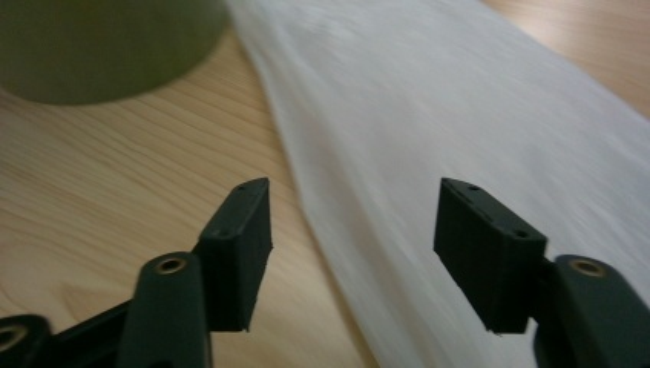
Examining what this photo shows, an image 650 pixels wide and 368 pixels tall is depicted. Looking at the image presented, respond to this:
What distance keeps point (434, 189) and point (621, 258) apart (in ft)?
0.303

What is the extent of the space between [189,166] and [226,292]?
0.406 ft

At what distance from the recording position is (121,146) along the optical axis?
186 mm

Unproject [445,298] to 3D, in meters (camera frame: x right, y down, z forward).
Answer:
(0.053, 0.050, 0.144)

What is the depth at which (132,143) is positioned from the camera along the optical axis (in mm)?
188

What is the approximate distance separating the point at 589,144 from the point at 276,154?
0.610ft

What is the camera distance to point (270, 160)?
0.184 m

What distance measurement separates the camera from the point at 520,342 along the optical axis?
0.445 feet

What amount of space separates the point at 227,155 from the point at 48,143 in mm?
102

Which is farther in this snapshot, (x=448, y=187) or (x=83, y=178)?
(x=83, y=178)

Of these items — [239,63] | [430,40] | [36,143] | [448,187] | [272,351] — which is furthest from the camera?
[430,40]

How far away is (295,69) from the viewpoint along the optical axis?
0.230m

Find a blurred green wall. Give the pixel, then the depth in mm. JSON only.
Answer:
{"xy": [98, 46], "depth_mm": 180}

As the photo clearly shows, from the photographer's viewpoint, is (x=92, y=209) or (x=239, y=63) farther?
(x=239, y=63)

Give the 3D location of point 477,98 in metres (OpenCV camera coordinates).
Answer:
(0.100, -0.055, 0.217)

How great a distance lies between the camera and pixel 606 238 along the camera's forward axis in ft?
0.537

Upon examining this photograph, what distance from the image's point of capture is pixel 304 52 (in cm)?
24.2

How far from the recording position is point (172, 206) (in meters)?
0.165
